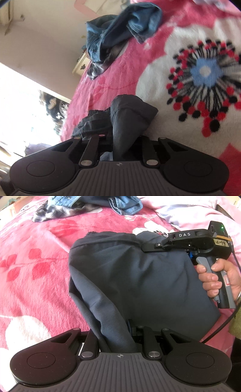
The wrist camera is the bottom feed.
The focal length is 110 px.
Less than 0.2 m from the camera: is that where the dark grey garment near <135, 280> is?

Yep.

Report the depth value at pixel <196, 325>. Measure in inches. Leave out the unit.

6.2

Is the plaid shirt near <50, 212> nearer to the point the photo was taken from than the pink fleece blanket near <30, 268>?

Nope.

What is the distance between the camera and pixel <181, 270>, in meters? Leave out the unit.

0.178

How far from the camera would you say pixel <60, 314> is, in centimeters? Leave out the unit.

15.1

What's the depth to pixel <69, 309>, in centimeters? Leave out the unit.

15.6

